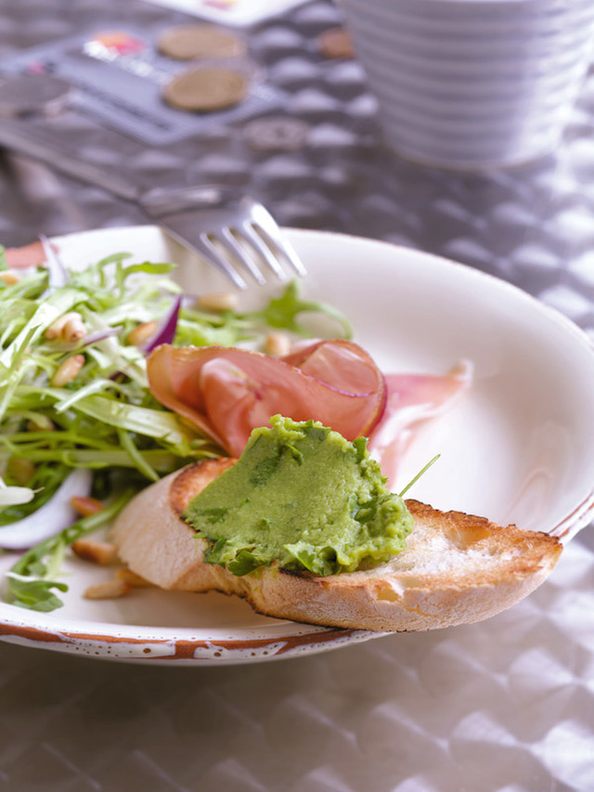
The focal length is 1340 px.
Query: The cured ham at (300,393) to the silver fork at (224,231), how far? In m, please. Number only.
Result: 0.121
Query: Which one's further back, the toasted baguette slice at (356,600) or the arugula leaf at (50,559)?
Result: arugula leaf
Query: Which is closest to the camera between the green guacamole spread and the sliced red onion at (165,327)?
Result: green guacamole spread
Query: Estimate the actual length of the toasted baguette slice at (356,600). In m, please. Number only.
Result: 0.115
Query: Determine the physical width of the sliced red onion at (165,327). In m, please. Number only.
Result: 0.007
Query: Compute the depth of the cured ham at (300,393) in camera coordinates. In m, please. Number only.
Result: 0.425
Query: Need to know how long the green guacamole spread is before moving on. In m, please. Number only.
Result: 0.059
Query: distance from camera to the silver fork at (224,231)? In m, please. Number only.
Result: 0.524
